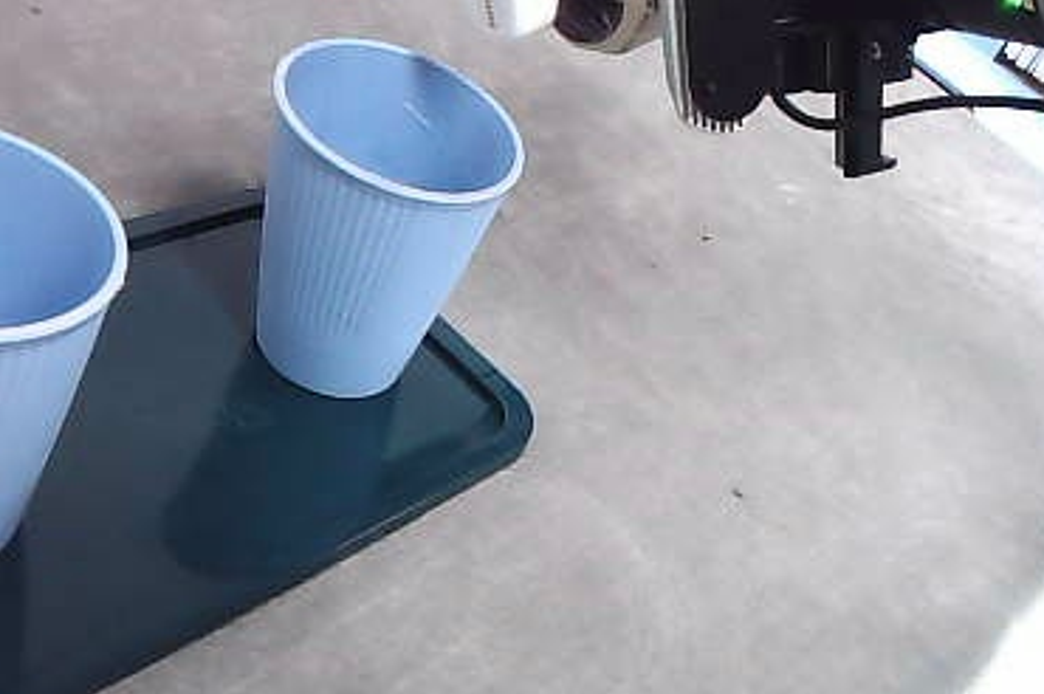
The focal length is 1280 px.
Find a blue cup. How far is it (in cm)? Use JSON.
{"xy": [399, 224], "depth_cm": 41.0}
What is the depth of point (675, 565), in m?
0.507
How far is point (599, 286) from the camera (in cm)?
61.0
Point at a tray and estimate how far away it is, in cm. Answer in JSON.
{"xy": [207, 486], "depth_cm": 42.6}
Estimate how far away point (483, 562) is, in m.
0.465
